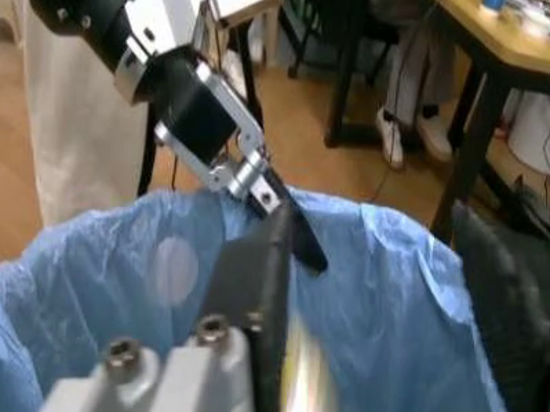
> Tell me the distance between the camera and pixel x=321, y=241. Tell me briefly.
Maybe 28.3 cm.
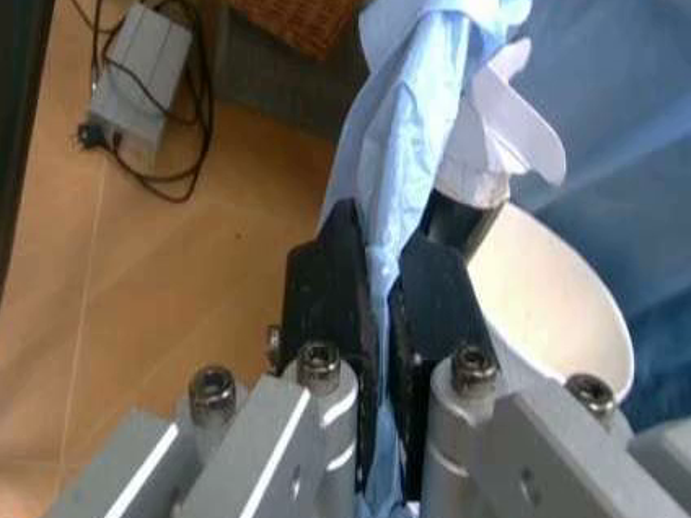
> Tell me the distance between the camera and pixel x=281, y=56. Tell me briefly.
Maybe 115.3 cm.
